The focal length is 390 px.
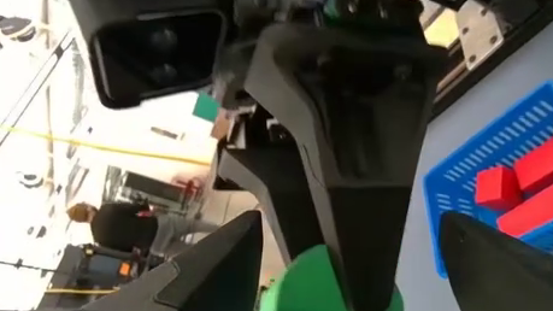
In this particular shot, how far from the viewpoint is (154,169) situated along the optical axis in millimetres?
4806

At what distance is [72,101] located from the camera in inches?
176.99

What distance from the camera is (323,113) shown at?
11.1 cm

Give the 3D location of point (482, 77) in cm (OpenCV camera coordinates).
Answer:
(24.0, -9.1, 43.3)

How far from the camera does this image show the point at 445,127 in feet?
1.538

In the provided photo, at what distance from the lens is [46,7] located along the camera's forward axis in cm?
402.8

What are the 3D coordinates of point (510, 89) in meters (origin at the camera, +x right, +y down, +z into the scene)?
(0.246, -0.070, 0.388)

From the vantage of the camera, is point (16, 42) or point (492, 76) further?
point (16, 42)

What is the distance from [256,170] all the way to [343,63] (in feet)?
0.222

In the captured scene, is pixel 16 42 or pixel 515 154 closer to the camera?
pixel 515 154

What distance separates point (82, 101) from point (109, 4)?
4.947m

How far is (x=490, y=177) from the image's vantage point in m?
0.330

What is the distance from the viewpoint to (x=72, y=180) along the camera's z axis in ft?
14.120

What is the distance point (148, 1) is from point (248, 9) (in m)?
0.031

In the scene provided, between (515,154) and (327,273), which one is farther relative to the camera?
(515,154)

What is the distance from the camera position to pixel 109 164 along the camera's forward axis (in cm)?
464.8

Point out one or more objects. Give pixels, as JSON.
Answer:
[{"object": "person", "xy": [122, 227]}]

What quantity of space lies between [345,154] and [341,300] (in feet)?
0.140
